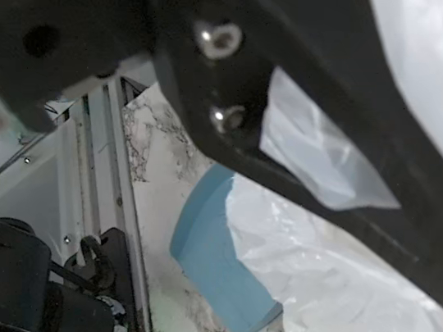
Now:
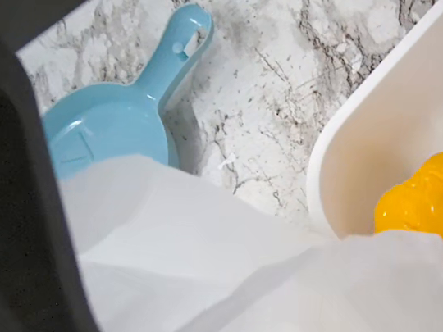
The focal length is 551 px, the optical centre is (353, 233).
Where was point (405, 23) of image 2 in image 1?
out of view
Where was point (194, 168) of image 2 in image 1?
hidden
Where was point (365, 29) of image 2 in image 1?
out of view
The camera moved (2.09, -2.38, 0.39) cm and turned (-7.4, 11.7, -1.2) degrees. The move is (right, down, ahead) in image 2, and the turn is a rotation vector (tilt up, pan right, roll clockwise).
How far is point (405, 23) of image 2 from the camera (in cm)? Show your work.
In image 1: out of view, so can't triangulate
Estimated depth: about 38.6 cm
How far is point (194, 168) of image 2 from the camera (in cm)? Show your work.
In image 1: hidden, so can't triangulate
Estimated depth: about 39.8 cm
